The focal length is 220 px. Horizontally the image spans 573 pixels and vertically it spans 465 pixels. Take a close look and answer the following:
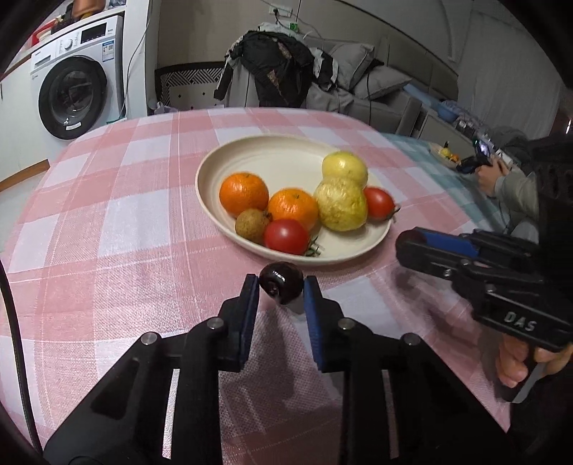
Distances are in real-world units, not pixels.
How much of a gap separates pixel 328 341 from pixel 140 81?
50.76 inches

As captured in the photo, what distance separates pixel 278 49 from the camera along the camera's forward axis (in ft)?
2.528

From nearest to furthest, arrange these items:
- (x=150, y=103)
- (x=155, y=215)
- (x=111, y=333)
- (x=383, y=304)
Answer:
(x=111, y=333) → (x=383, y=304) → (x=155, y=215) → (x=150, y=103)

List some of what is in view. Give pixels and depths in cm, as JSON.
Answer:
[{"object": "dark fruit", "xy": [281, 287], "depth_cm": 11.8}]

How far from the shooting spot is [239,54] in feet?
2.608

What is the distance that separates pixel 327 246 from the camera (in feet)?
0.607

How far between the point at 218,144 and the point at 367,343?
0.298 meters

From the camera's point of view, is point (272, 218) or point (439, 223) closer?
point (272, 218)

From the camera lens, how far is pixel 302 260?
14.4 cm

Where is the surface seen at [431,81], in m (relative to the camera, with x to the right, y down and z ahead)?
(1.921, -1.833, 1.852)

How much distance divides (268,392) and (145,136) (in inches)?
14.73

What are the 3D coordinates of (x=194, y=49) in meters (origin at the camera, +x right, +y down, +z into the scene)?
(-0.615, -1.248, 1.105)

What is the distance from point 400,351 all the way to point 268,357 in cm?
8.6

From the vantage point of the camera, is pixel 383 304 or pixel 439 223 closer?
pixel 383 304

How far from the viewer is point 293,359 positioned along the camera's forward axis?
0.121 m

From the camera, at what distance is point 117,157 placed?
9.54 inches

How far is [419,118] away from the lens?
4.647ft

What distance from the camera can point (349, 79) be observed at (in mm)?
1192
